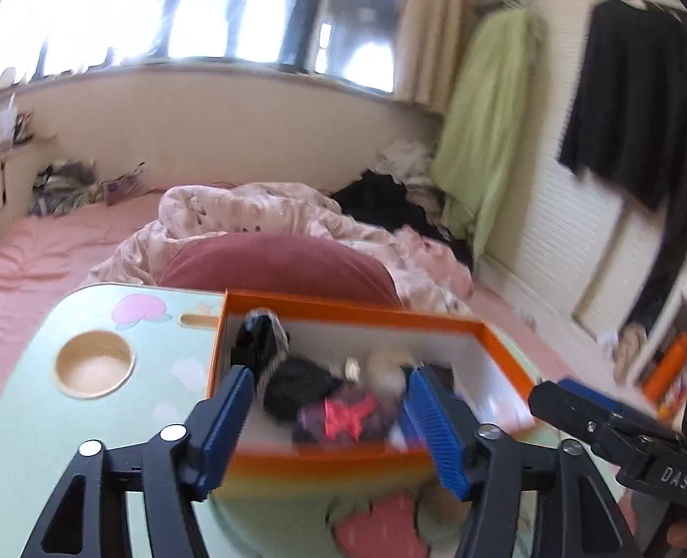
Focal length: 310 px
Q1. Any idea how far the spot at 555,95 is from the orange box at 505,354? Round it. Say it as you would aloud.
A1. One hundred ten centimetres

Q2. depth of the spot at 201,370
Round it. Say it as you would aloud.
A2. Twenty-one centimetres

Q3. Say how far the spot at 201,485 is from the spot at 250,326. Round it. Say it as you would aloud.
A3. Fourteen centimetres

